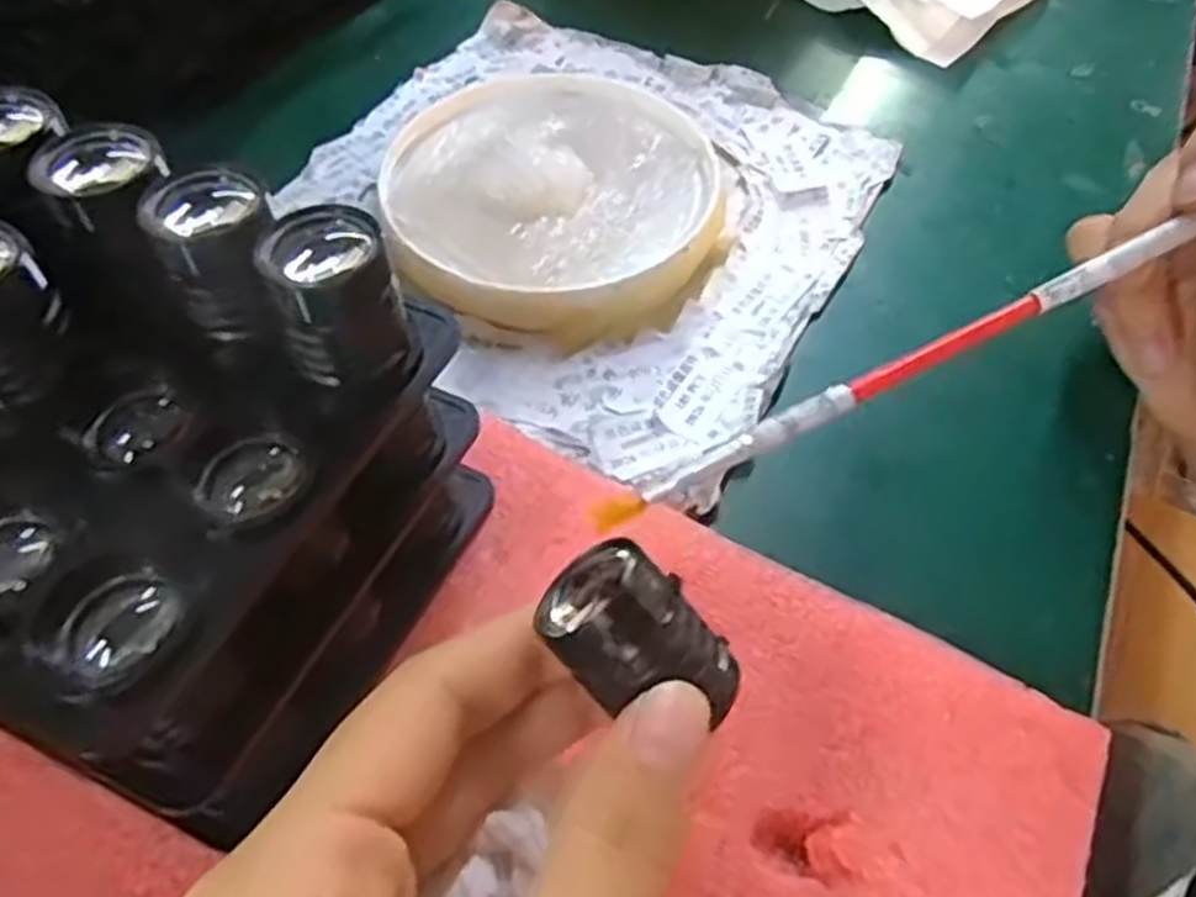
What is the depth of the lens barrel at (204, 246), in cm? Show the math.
Edges: (221, 167), (221, 347)
Real span ≈ 3.6 cm
Span in the image = 347 - 167 = 180 px
Focal length ≈ 920 px
Distance from the camera = focal length * real span / span in the image = 920 * 3.6 / 180 = 18.4 cm
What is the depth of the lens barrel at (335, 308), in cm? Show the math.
Edges: (306, 208), (368, 388)
Real span ≈ 3.7 cm
Span in the image = sqrt((368 - 306)^2 + (388 - 208)^2) = 190 px
Distance from the camera = focal length * real span / span in the image = 920 * 3.7 / 190 = 17.9 cm
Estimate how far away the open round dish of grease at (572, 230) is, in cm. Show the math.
Edges: (378, 208), (725, 208)
Real span ≈ 12.6 cm
Span in the image = 725 - 378 = 347 px
Distance from the camera = focal length * real span / span in the image = 920 * 12.6 / 347 = 33.4 cm
